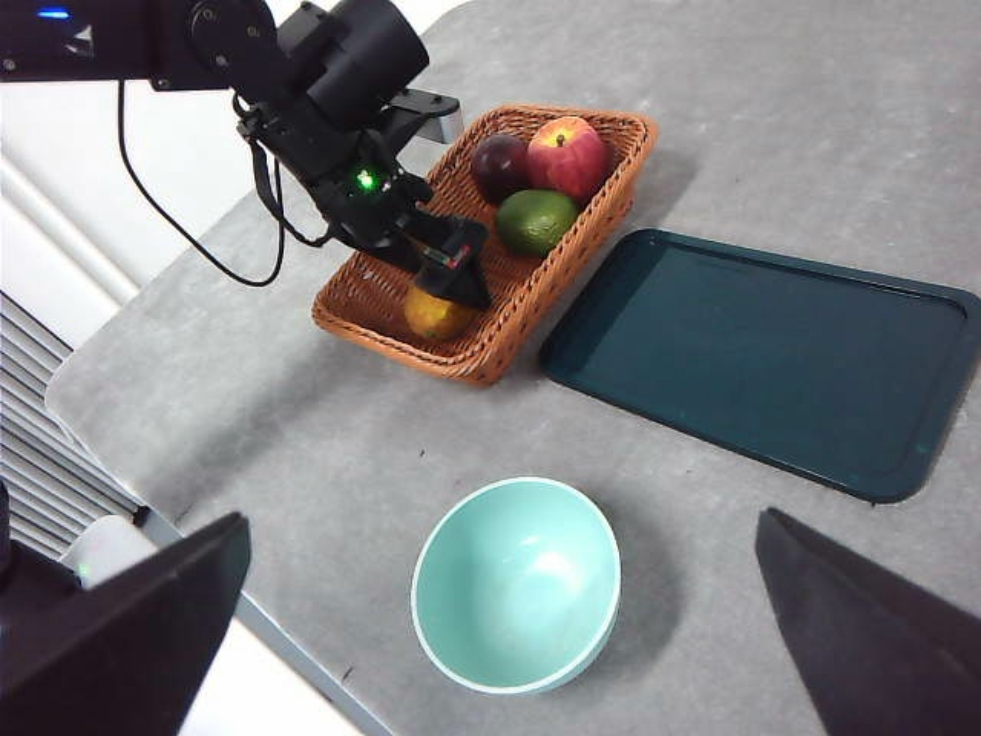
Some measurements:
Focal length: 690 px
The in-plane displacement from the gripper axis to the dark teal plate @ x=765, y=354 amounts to 17.8 cm to the right and 9.1 cm down.
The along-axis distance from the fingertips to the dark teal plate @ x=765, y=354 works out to 33.6 cm.
